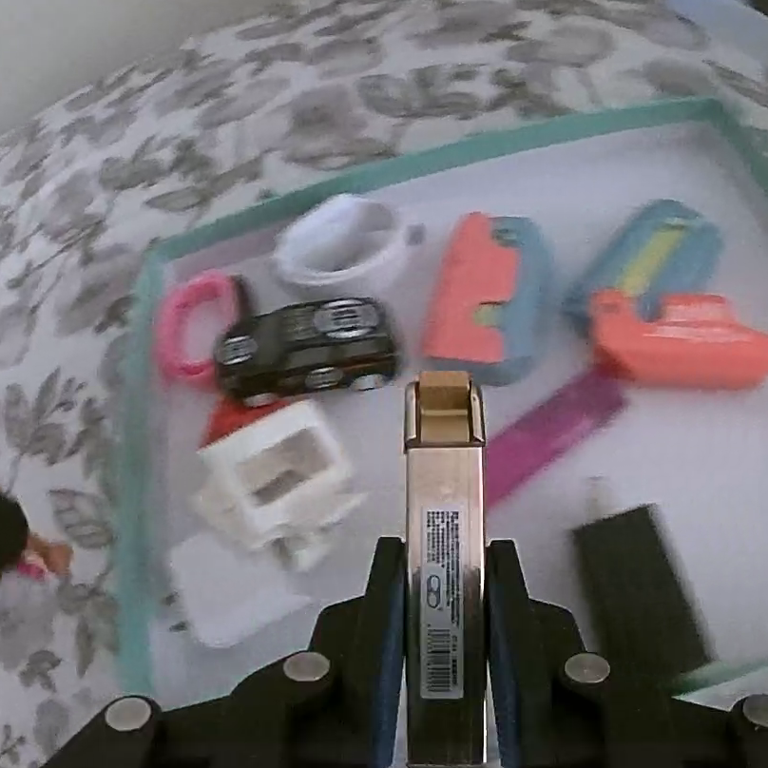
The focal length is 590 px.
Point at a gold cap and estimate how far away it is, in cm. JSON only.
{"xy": [446, 413], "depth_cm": 12.2}
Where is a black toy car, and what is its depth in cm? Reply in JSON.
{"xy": [316, 341], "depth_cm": 20.8}
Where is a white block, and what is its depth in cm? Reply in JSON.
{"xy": [275, 473], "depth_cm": 19.2}
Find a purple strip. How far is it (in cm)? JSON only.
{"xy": [562, 436], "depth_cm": 19.9}
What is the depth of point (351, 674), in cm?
8.0
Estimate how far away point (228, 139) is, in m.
0.33
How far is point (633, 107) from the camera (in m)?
0.23
